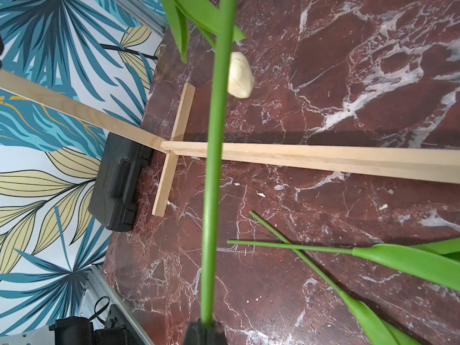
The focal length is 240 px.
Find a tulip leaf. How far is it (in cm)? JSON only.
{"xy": [433, 267], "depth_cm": 19.1}
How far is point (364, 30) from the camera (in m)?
0.284
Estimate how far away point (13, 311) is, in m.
0.645
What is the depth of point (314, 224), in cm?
28.2
